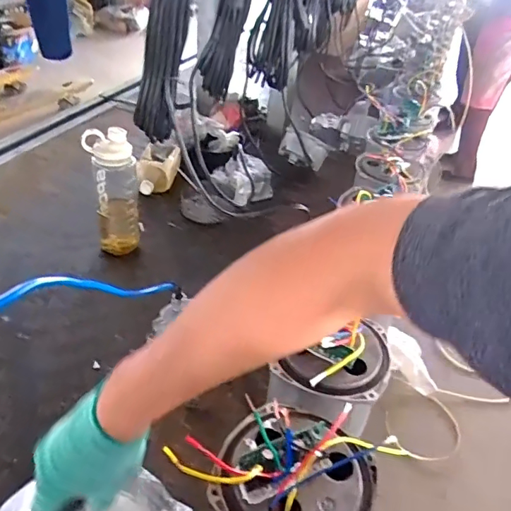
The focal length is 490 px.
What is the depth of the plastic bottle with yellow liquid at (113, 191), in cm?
98.3
